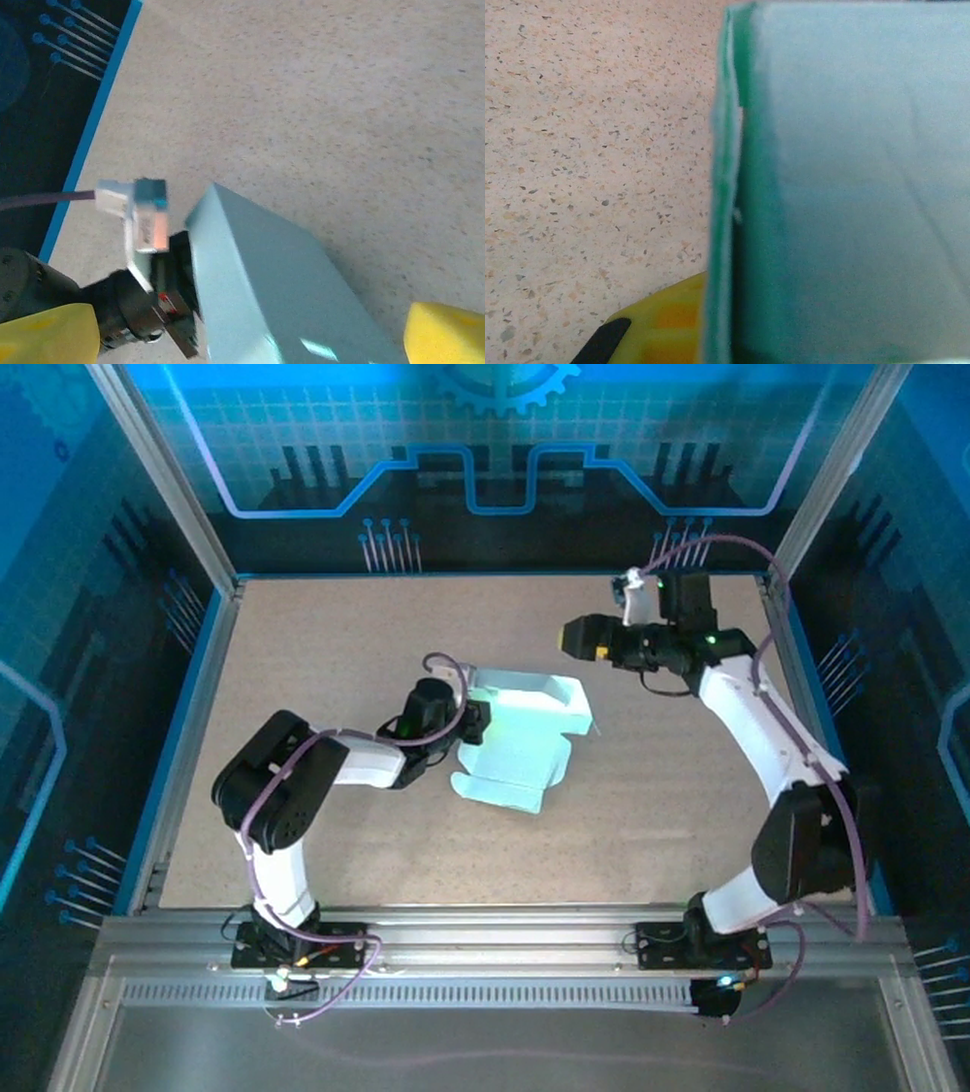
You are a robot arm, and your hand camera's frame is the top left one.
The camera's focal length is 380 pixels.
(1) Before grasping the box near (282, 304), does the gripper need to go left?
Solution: no
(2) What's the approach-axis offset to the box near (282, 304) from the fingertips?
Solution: around 7.0 cm
